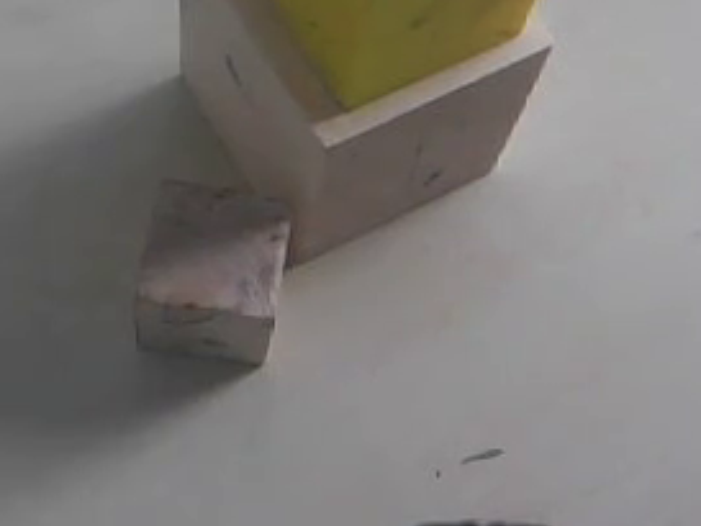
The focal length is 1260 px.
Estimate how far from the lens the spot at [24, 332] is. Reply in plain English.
The camera is 39.2 centimetres from the spot at [24, 332].
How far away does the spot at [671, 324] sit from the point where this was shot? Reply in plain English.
It's roughly 41.9 centimetres from the lens.
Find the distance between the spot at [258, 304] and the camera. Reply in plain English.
Roughly 36.2 centimetres from the viewpoint.
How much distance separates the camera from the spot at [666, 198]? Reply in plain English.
It's 44.0 centimetres away.
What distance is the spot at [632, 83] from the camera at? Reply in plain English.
About 45.8 centimetres.
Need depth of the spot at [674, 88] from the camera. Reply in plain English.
About 45.9 centimetres.
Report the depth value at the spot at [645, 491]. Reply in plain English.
Roughly 39.4 centimetres.
